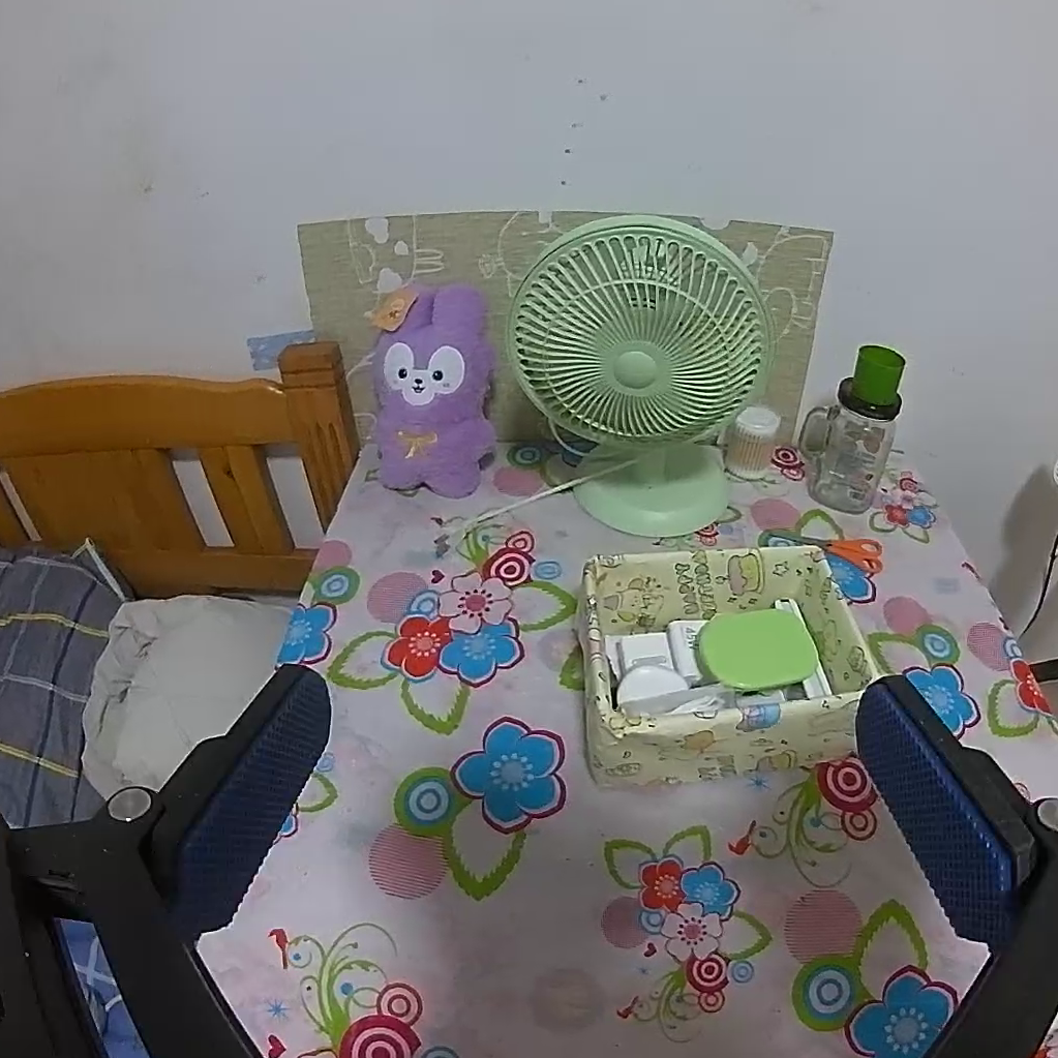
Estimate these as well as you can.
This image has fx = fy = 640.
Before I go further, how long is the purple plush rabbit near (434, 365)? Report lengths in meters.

0.219 meters

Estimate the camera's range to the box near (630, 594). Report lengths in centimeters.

50.3 centimeters

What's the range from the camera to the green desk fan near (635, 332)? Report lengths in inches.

18.5 inches

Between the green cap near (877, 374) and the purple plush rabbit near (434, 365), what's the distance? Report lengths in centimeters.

45.4 centimeters

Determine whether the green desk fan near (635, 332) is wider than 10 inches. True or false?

False

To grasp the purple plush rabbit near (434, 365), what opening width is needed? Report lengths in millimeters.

120 millimeters

